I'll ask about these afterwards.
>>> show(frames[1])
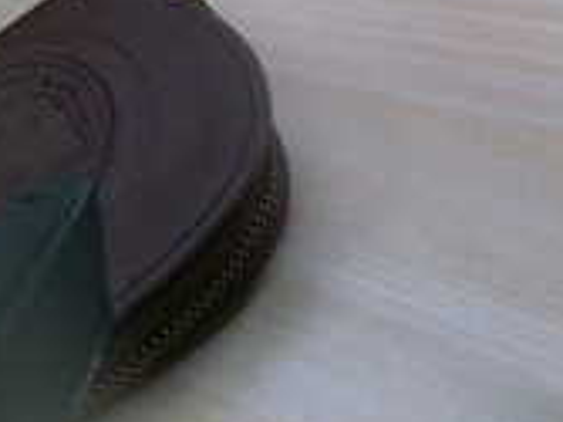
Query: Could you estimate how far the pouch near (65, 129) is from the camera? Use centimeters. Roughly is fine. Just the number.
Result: 15
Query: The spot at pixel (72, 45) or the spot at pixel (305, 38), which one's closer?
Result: spot at pixel (72, 45)
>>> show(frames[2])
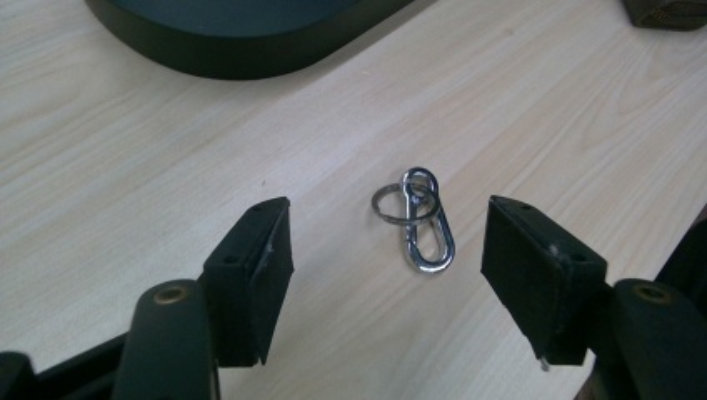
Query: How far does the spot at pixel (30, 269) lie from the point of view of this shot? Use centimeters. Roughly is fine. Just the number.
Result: 13
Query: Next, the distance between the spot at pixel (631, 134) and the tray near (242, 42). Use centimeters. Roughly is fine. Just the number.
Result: 22
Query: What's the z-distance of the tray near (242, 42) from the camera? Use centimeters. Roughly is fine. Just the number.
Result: 15
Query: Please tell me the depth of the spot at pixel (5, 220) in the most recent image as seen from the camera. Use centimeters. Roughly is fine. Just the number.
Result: 14
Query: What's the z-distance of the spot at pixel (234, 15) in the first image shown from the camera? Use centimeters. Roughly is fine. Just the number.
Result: 20
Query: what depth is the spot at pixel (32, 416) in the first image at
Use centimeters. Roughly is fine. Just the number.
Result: 8
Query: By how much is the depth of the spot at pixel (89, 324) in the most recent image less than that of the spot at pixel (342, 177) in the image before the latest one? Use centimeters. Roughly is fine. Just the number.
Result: 4
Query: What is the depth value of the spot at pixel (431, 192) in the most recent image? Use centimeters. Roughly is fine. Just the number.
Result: 17
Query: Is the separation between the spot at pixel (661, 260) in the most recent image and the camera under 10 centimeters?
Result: No.
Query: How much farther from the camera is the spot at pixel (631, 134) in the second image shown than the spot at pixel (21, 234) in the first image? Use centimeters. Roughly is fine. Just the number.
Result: 13
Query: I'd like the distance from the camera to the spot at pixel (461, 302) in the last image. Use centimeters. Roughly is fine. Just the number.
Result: 16
